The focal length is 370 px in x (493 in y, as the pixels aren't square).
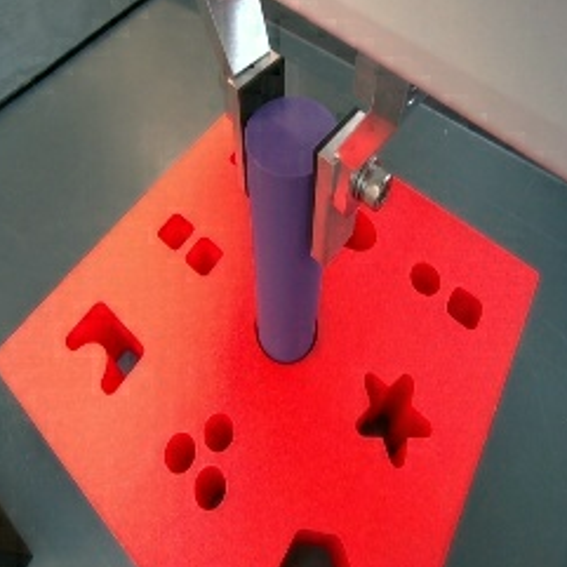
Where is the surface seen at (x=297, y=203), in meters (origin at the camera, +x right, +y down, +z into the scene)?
(0.005, -0.020, 0.123)

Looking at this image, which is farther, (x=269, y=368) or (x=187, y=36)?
(x=187, y=36)

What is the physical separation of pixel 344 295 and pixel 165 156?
0.194 metres

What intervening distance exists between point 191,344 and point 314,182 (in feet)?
0.367

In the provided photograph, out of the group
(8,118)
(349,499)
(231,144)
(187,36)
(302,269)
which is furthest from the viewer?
(187,36)

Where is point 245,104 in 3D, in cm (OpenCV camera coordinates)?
(-1.3, -4.6, 12.6)

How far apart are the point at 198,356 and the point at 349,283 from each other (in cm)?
9.2

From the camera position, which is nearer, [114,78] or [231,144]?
[231,144]

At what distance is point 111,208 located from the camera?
29.3 centimetres

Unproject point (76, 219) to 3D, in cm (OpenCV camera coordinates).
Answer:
(-16.6, -3.8, 28.7)

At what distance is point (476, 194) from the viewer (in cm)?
31.6

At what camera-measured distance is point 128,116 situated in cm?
33.6

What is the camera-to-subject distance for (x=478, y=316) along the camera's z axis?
214mm

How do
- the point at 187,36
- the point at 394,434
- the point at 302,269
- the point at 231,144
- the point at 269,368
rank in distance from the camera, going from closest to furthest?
the point at 302,269
the point at 269,368
the point at 394,434
the point at 231,144
the point at 187,36

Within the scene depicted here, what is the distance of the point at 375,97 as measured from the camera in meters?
0.107

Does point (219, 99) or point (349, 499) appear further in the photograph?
point (219, 99)

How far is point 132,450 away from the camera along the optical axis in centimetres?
17.6

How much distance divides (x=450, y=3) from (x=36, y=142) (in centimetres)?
36.2

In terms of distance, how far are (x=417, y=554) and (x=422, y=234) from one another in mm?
137

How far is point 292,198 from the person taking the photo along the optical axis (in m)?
0.122

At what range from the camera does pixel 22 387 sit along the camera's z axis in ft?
0.615

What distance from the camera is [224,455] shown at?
0.177 metres
